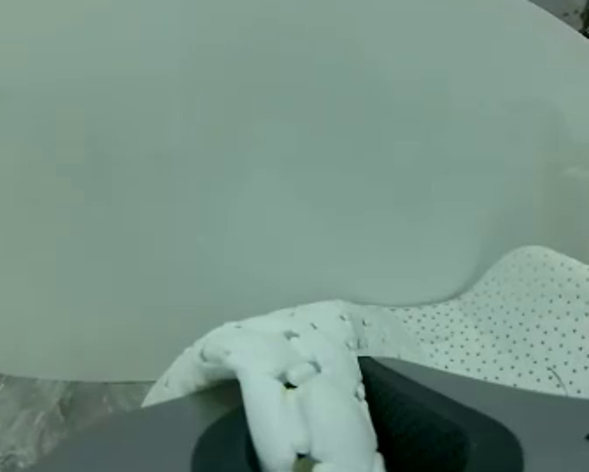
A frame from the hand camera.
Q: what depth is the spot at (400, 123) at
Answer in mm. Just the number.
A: 285
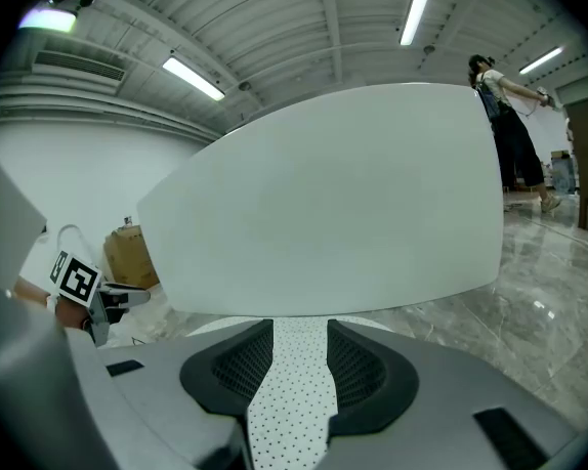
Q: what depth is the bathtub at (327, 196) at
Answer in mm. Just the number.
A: 339
